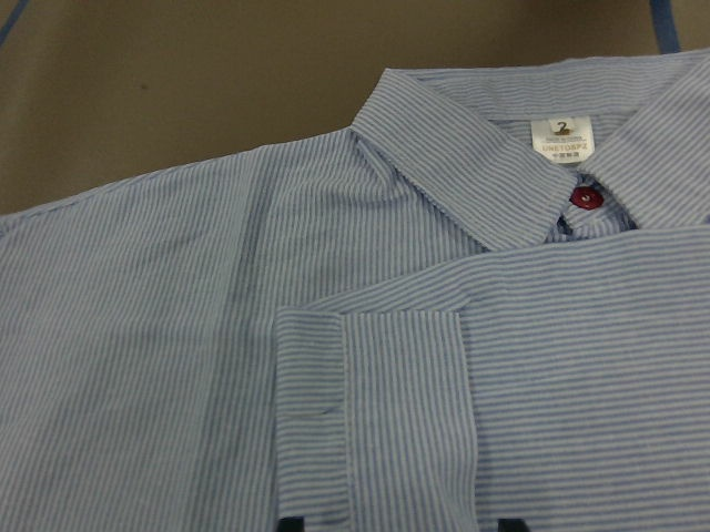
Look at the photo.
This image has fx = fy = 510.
Tell me how far into the scene pixel (164,328) sits, measured from the camera. Answer: 21.2 centimetres
Work out how far pixel (391,284) is from the camera's viewpoint. Answer: 20.6 centimetres
From where this photo was taken, how far away is pixel (297,286)? Answer: 21.4 centimetres
Given pixel (170,137) and pixel (636,155), return the one closer to the camera. Answer: pixel (636,155)
is pixel (153,231) further away than 10 centimetres from cam
Write 1 for yes and 0 for no. Answer: 1
i need the depth for pixel (616,197) Answer: 20.6 centimetres
How far is pixel (153,231) away from pixel (391,284)? Answer: 11.5 centimetres
